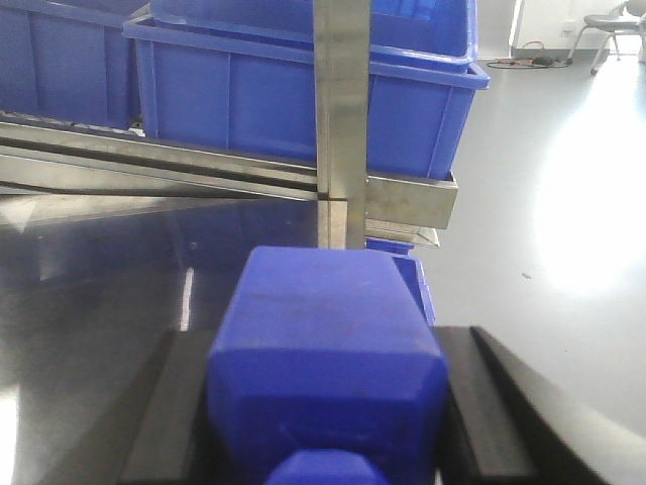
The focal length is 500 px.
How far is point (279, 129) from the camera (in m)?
0.70
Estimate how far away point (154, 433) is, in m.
0.08
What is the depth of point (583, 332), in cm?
147.2
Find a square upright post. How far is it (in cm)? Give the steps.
Location: (341, 110)
Edge pixels: (316, 124), (366, 124)
Span in the image = 366 - 316 = 50 px
Actual span ≈ 6.3 cm
Depth = focal length · actual span / span in the image = 500 · 6.3 / 50 = 63.0 cm
